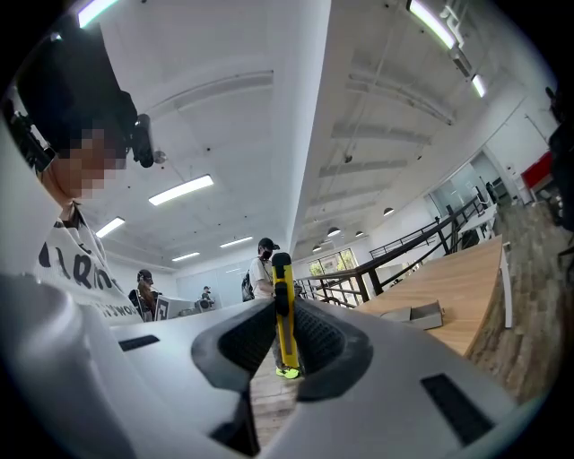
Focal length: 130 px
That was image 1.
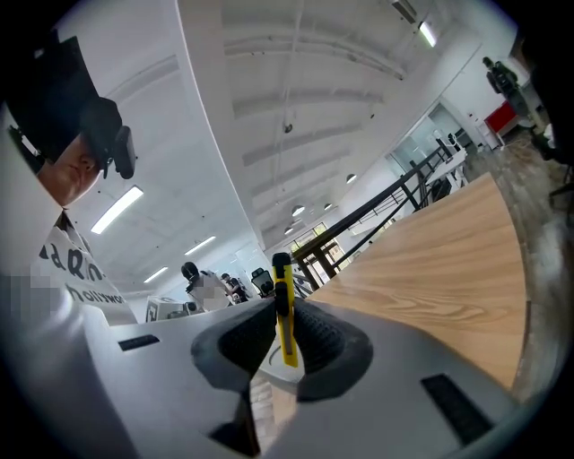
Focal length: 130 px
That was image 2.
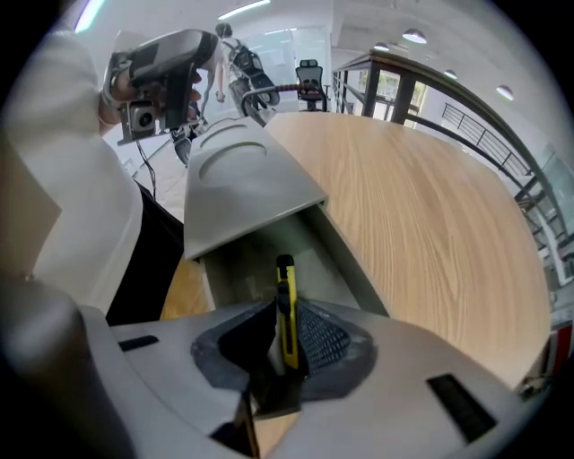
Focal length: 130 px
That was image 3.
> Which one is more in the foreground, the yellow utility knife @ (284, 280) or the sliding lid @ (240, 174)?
the yellow utility knife
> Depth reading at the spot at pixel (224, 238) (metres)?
The camera is 0.1 meters from the spot at pixel (224, 238).
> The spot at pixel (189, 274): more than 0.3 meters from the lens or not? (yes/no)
No
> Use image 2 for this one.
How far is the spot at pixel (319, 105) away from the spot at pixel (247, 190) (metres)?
My estimate is 3.1 meters.
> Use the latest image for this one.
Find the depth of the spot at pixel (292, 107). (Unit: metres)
About 2.3 meters from the camera.
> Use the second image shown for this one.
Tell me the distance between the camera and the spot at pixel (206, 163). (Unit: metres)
Roughly 2.6 meters from the viewpoint.
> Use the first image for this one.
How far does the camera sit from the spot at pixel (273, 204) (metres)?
Estimated at 4.7 meters.
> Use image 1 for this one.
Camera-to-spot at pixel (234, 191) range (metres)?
Looks like 3.6 meters.
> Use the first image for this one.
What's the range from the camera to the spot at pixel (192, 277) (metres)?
Maybe 5.3 meters.
